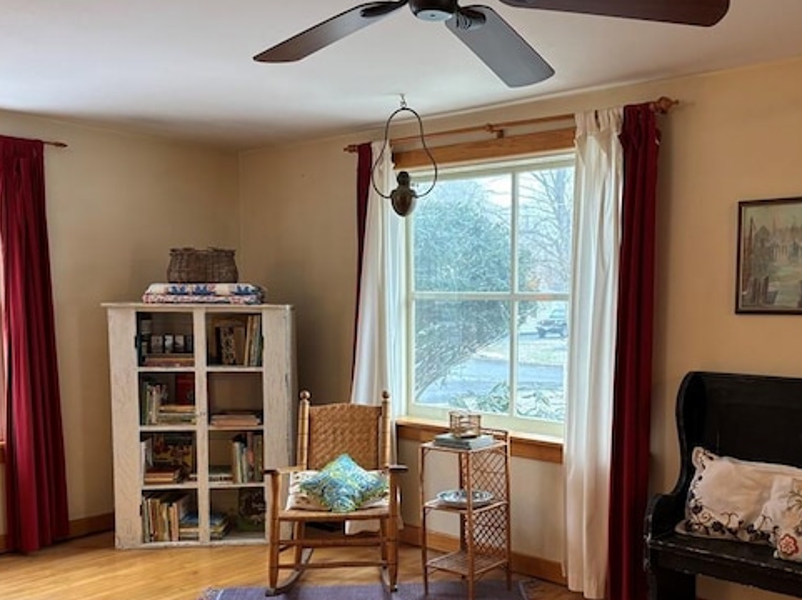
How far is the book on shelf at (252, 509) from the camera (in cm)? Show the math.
Edge pixels: (250, 488), (250, 531)
Physical span ≈ 26.2 cm
Span in pixels = 531 − 488 = 43 px
Focal length ≈ 780 px
Depth = focal length × physical span ÷ span in pixels = 780 × 26.2 ÷ 43 = 475.3 cm
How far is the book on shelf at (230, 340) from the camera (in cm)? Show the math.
Edge pixels: (230, 321), (230, 365)
Physical span ≈ 25.8 cm
Span in pixels = 365 − 321 = 44 px
Depth = focal length × physical span ÷ span in pixels = 780 × 25.8 ÷ 44 = 457.4 cm
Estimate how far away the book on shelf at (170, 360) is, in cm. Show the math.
Edge pixels: (141, 360), (194, 360)
Physical span ≈ 30.4 cm
Span in pixels = 194 − 141 = 53 px
Depth = focal length × physical span ÷ span in pixels = 780 × 30.4 ÷ 53 = 447.4 cm
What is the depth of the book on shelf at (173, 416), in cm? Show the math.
Edge pixels: (152, 416), (196, 416)
Physical span ≈ 25.5 cm
Span in pixels = 196 − 152 = 44 px
Depth = focal length × physical span ÷ span in pixels = 780 × 25.5 ÷ 44 = 452.0 cm
